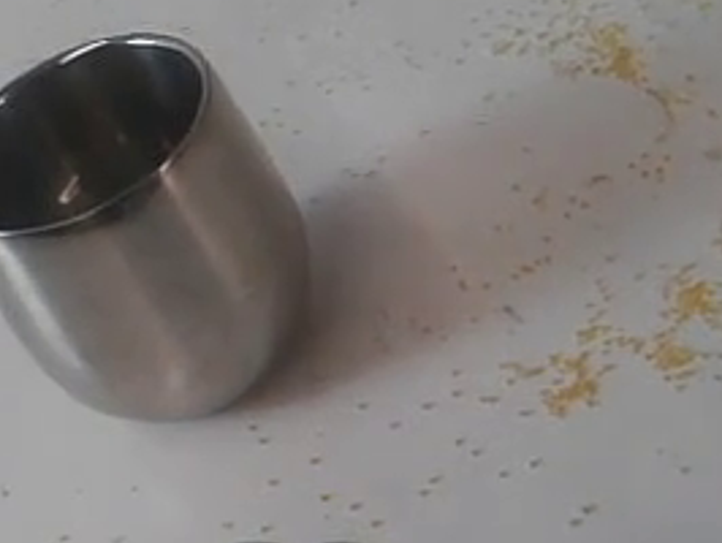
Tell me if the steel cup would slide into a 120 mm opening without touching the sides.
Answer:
yes
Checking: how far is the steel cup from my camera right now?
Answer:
279 mm
